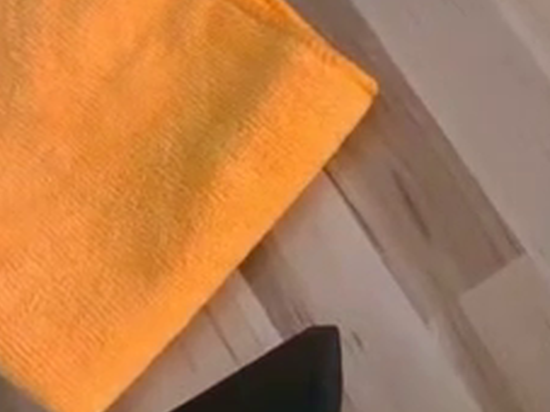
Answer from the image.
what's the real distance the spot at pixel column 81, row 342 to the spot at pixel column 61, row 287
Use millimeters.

20 millimeters

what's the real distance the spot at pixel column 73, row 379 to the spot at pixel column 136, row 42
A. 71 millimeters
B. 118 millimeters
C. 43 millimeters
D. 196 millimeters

B

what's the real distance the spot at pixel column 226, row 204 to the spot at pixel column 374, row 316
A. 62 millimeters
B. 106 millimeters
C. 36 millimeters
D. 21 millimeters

A

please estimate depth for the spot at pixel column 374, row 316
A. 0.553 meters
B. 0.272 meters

B

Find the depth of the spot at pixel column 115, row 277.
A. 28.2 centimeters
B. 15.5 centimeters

A

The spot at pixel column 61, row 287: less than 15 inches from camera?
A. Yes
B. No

A

